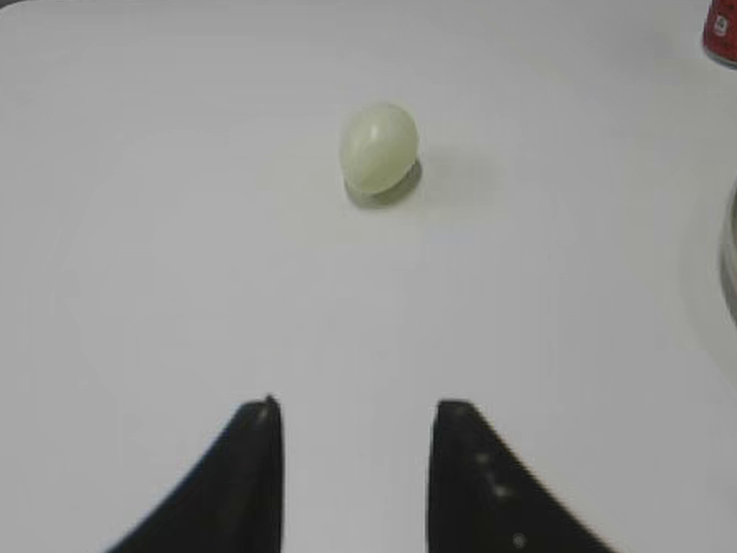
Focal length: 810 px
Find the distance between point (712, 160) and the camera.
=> 48.2 cm
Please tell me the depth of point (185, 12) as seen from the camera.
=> 63.1 cm
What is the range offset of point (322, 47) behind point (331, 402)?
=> 20.2 cm
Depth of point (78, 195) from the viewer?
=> 49.1 cm
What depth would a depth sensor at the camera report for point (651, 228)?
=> 44.7 cm
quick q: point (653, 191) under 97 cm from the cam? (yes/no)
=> yes
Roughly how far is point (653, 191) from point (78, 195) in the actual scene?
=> 33.7 cm
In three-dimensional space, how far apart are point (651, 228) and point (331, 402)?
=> 20.0 cm
